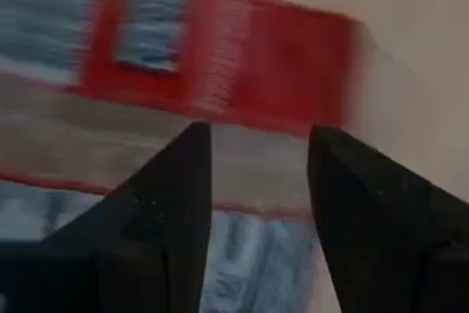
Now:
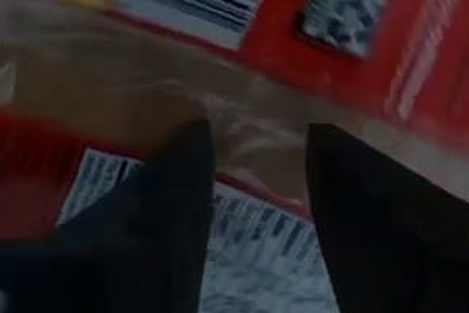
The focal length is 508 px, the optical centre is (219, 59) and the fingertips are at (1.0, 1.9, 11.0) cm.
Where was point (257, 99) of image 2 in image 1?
[91, 118]
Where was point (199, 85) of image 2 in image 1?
[44, 114]
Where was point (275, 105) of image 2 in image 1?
[107, 121]
